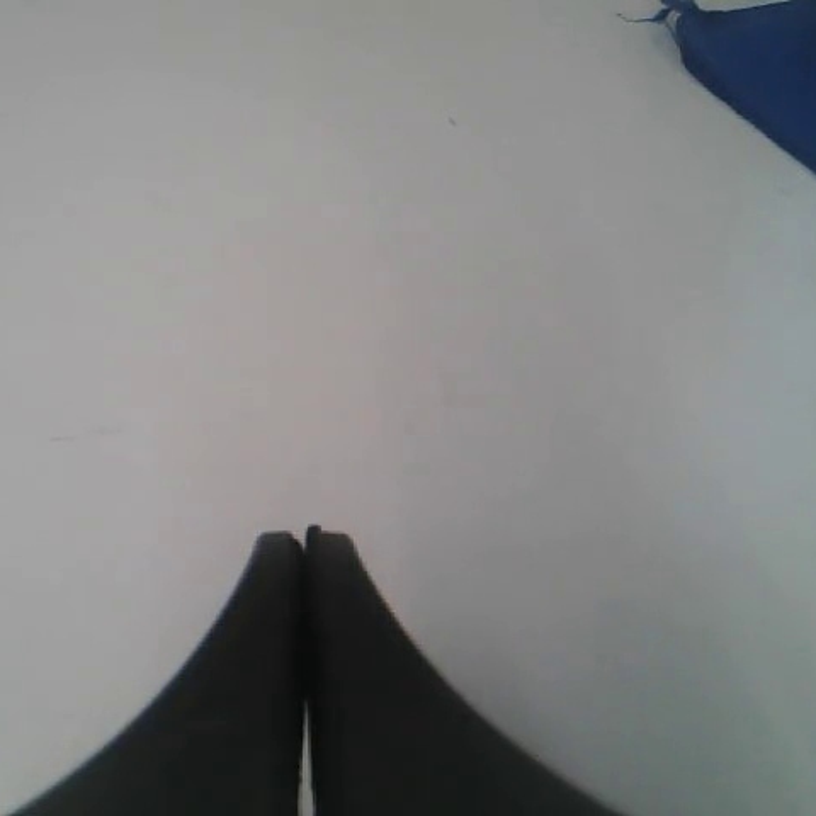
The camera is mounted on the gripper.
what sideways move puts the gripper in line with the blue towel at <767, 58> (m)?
Right 0.228 metres
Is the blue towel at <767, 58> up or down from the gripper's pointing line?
Up
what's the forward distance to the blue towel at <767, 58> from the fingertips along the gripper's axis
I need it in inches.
Approx. 13.1 inches
